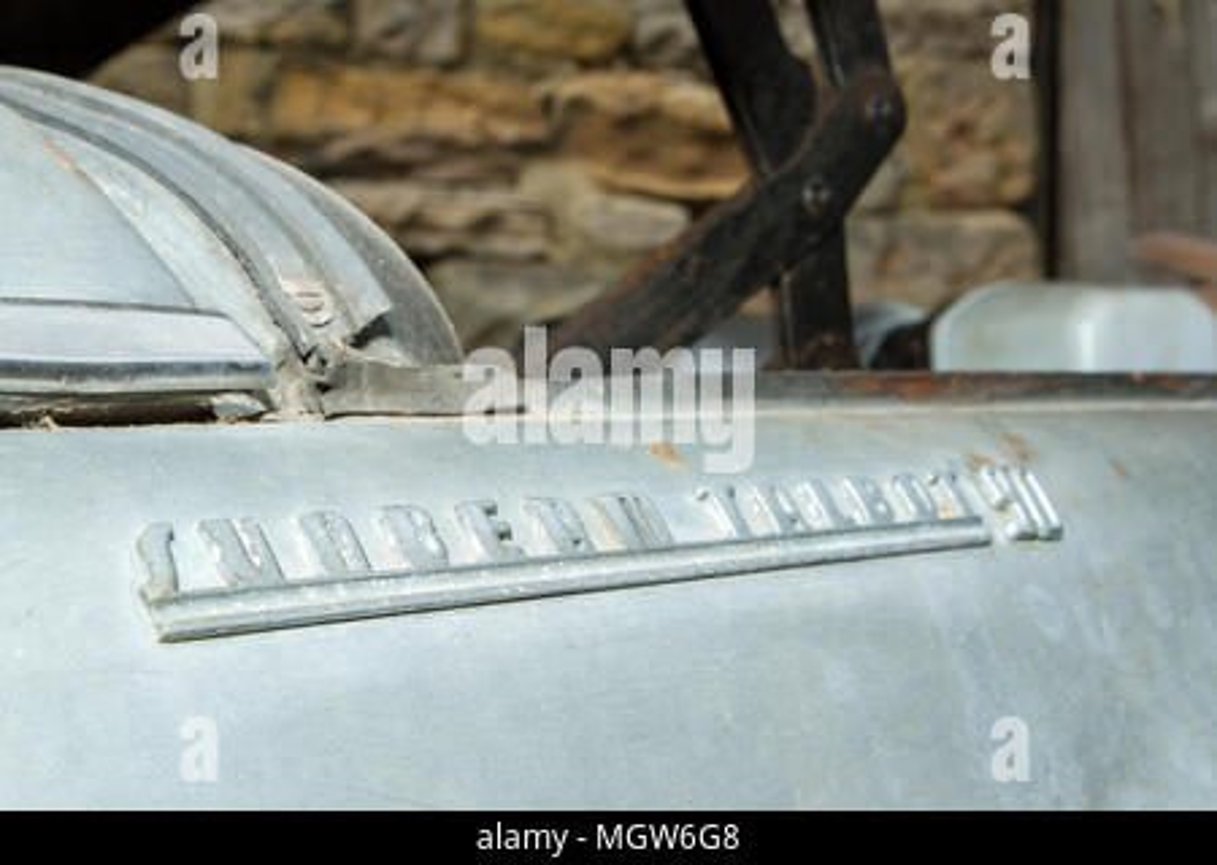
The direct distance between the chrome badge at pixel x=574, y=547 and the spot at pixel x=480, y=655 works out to 0.044 m.
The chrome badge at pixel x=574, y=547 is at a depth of 0.511 m.
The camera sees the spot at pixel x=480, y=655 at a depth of 0.479 m.
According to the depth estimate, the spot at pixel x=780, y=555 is 0.544 m from the camera.
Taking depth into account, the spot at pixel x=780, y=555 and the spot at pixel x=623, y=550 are 0.049 m apart.
